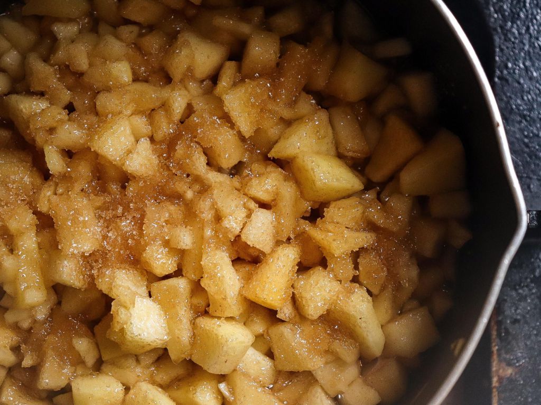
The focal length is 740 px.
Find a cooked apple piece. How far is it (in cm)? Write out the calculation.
Position in the image: (176, 314)
Endpoints: (171, 279), (182, 359)
Size in the image = √((182 − 171)² + (359 − 279)²) = 81 px
Physical size ≈ 2.7 cm
Depth = focal length × physical size / size in the image = 740 × 2.7 / 81 = 24.7 cm
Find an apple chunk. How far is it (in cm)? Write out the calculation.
Position in the image: (324, 177)
Endpoints: (291, 166), (361, 189)
Size in the image = √((361 − 291)² + (189 − 166)²) = 74 px
Physical size ≈ 2.5 cm
Depth = focal length × physical size / size in the image = 740 × 2.5 / 74 = 25.0 cm
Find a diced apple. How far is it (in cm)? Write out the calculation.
Position in the image: (359, 319)
Endpoints: (343, 286), (378, 356)
Size in the image = √((378 − 343)² + (356 − 286)²) = 78 px
Physical size ≈ 2.6 cm
Depth = focal length × physical size / size in the image = 740 × 2.6 / 78 = 24.7 cm
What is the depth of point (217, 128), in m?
0.25
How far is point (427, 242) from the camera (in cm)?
25.6
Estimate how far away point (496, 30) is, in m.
0.28
